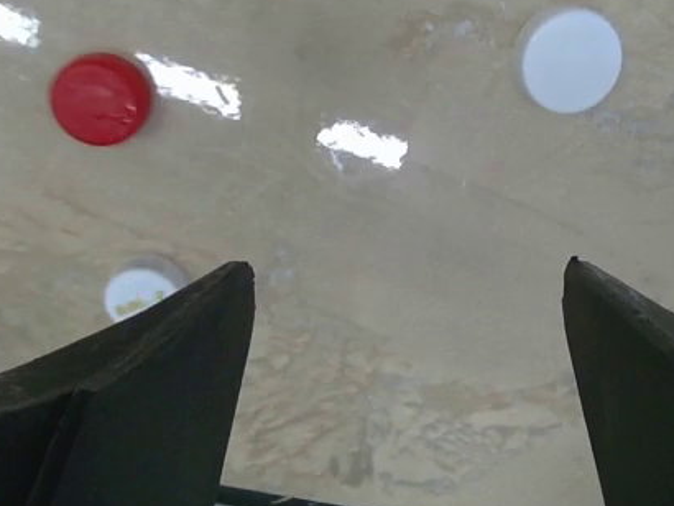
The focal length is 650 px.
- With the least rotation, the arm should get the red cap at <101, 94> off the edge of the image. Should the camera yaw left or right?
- Right.
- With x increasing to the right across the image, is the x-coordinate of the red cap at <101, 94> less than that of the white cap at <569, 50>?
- Yes.
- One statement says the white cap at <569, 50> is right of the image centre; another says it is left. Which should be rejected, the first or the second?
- The second.
